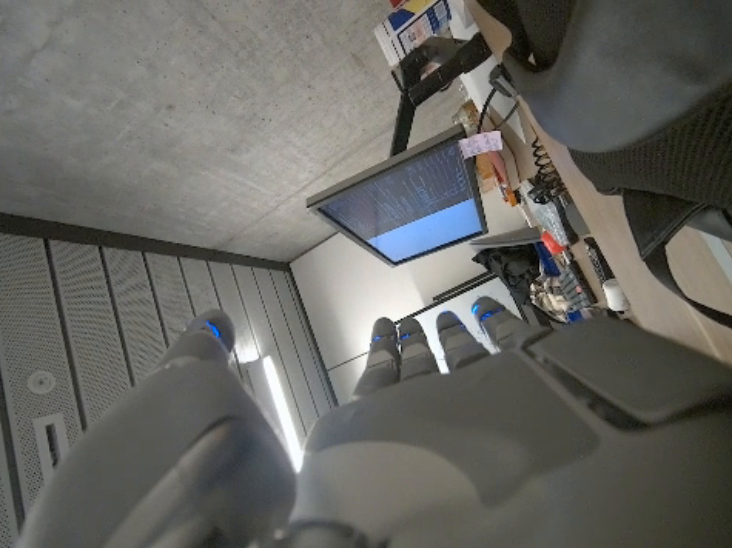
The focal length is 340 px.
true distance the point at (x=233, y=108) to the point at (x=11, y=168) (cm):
74
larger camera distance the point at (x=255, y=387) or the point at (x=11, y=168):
point at (x=255, y=387)
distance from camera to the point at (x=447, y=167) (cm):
78
